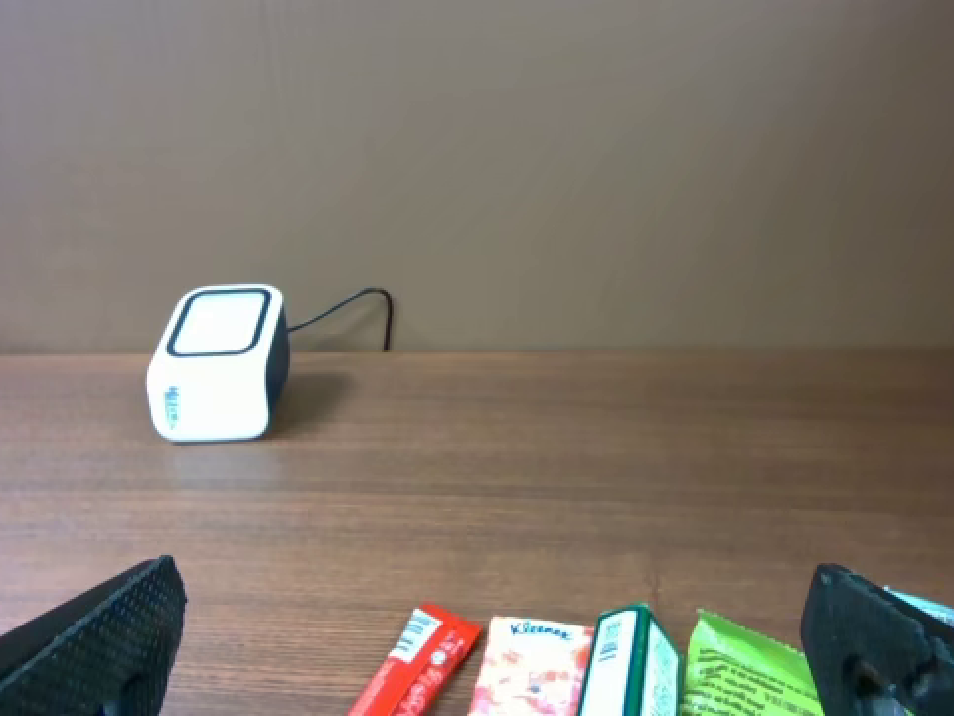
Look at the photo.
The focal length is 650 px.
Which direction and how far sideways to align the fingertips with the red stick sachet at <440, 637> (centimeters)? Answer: 2.6 cm to the left
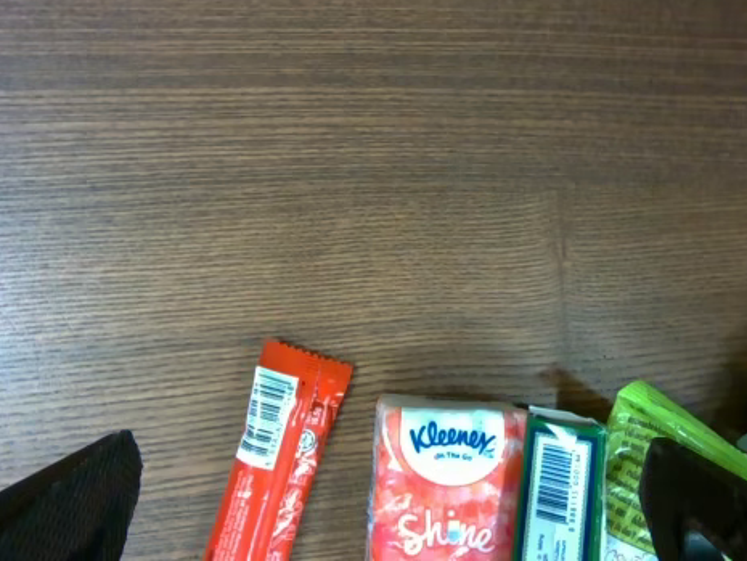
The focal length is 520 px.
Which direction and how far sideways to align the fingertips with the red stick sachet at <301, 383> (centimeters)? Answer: 3.3 cm to the left
